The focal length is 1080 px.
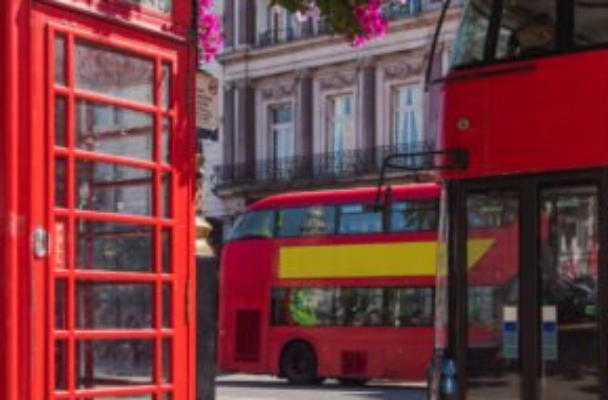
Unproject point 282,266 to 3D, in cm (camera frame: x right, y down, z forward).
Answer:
(-40, 129, 2110)

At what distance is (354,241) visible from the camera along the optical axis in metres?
19.9

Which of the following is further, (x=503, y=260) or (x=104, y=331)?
(x=503, y=260)

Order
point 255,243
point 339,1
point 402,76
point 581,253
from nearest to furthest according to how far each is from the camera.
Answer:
1. point 339,1
2. point 581,253
3. point 255,243
4. point 402,76

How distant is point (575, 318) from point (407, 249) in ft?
34.2

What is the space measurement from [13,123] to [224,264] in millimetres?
17697

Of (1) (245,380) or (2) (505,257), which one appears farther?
(1) (245,380)

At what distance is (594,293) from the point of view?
888 cm

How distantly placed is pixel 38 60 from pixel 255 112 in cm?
3359

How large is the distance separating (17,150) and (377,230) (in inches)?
606

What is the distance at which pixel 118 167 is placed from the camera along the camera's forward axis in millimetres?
5002

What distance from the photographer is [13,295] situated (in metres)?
4.53

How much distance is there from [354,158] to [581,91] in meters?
25.4

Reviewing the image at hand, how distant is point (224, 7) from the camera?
1539 inches

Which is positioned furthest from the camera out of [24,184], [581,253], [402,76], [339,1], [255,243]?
[402,76]

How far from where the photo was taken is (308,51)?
36205 mm

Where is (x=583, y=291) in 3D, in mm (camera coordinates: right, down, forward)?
(2353, 771, 8939)

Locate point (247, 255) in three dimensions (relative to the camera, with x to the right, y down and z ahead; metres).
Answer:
(-1.12, 1.11, 21.65)

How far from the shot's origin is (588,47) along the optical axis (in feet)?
29.5

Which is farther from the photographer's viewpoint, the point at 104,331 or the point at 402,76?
the point at 402,76

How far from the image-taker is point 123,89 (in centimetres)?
507

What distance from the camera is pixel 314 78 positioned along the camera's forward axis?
36.3 meters

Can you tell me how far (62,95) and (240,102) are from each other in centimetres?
3370
